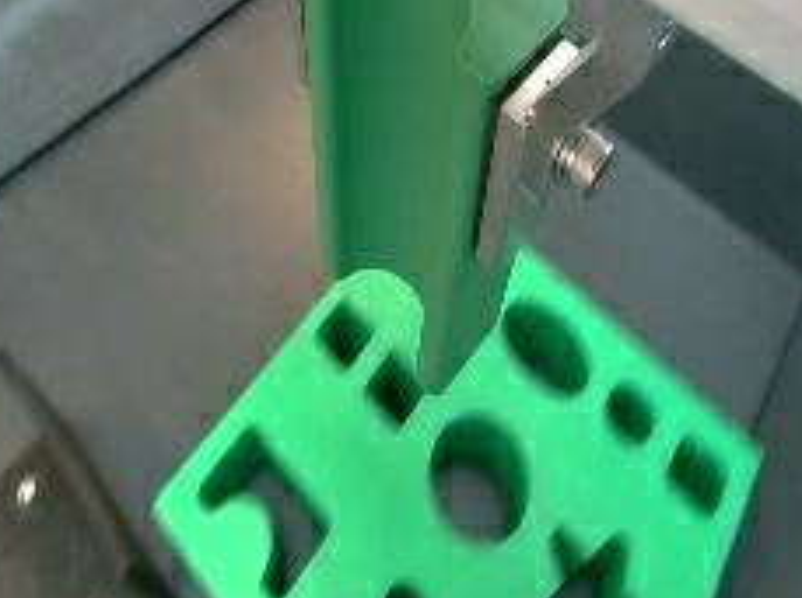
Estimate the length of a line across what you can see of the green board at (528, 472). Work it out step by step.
Actual span ≈ 30.2 cm
Edges: (180, 472), (754, 472)
Apparent span = 754 - 180 = 574 px
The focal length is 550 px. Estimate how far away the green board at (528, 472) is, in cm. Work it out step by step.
Distance = focal length * actual span / apparent span = 550 * 30.2 / 574 = 28.9 cm
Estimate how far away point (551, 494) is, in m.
0.28
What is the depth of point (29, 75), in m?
0.43
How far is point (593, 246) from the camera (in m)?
0.41
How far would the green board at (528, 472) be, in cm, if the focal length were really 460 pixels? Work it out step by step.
Distance = focal length * actual span / apparent span = 460 * 30.2 / 574 = 24.2 cm
